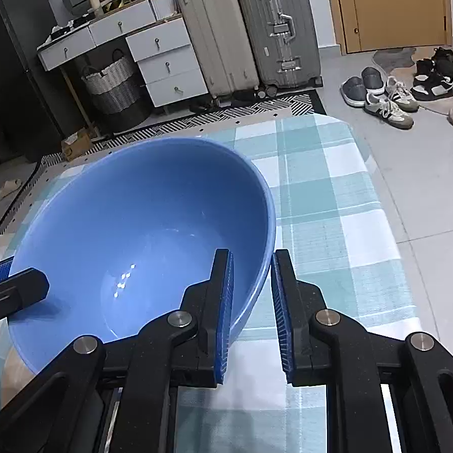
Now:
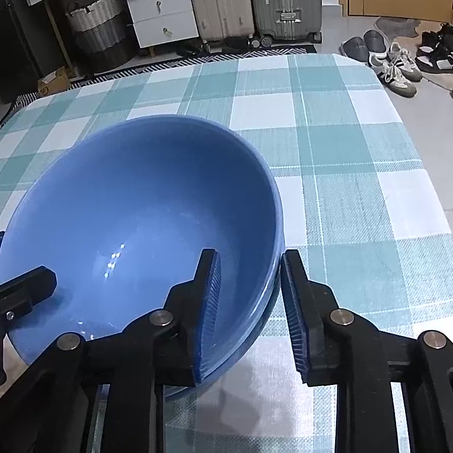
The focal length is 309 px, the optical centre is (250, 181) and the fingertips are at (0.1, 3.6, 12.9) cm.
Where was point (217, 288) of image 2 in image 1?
[231, 289]
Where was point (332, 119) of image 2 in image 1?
[308, 176]
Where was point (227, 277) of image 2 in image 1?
[237, 282]
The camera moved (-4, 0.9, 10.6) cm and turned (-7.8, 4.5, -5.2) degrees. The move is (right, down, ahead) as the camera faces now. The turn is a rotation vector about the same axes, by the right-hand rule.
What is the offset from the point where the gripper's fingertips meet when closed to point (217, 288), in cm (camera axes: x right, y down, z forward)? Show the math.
Same point in image 1: (231, 289)
Lens distortion: too large to triangulate
Depth: about 11.6 cm
Right of the camera: about -1.3 cm
Down from the camera: about 4.2 cm
Offset = (right, down, depth) - fingertips = (-1.3, 4.2, 11.6) - (0.1, 3.6, 12.9) = (-1.4, 0.6, -1.3) cm
Would the fingertips close on that exact spot? yes
